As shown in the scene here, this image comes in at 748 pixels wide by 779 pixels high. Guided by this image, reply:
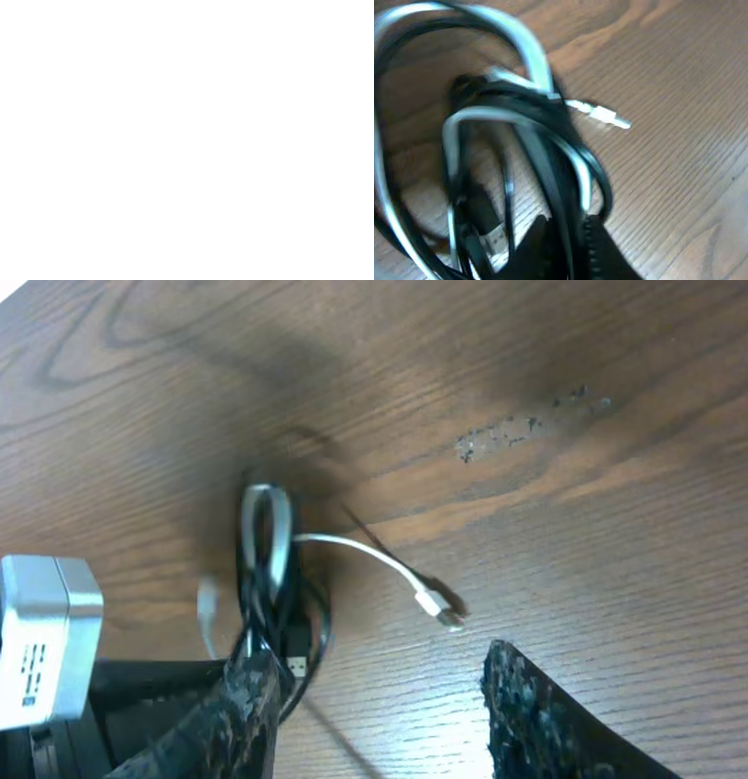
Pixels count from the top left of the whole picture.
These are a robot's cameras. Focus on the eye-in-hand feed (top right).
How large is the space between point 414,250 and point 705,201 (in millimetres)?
216

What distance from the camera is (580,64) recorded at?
174 millimetres

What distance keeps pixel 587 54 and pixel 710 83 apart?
0.125m

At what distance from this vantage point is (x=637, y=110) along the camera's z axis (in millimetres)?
191

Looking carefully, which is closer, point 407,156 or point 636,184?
point 407,156

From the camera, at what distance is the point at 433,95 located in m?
0.140

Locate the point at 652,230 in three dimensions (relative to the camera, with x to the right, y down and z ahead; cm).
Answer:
(7.0, 6.9, 19.1)

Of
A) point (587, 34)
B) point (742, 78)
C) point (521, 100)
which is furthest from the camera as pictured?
point (742, 78)

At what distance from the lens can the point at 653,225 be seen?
0.630ft

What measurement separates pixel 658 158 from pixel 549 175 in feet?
0.463

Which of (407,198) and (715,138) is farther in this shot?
(715,138)

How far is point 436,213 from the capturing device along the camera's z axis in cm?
13.8

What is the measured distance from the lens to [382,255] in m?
0.129

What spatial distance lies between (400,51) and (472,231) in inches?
4.06

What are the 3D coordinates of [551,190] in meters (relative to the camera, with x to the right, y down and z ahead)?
(-0.003, 0.016, 0.080)

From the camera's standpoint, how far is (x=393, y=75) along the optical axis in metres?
0.133

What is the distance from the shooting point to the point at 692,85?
21.3 centimetres

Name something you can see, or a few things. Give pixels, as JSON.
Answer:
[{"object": "white cable", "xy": [528, 42]}]
